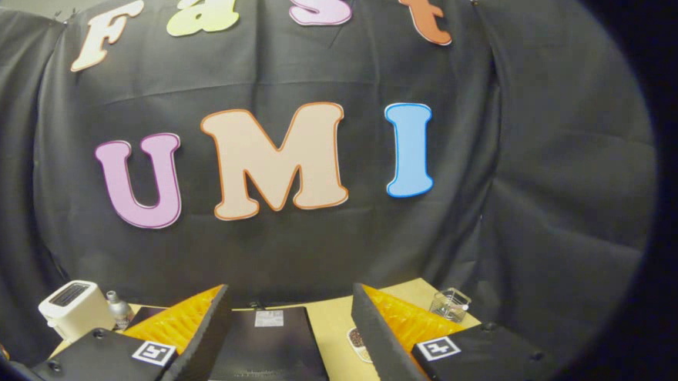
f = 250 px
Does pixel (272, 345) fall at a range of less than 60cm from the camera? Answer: yes
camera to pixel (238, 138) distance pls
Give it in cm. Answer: 57.3
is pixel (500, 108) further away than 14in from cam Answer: yes
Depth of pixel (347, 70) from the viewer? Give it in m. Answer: 0.635
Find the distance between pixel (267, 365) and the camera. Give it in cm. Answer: 26.1
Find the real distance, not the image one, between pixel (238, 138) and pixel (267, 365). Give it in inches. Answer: 22.0
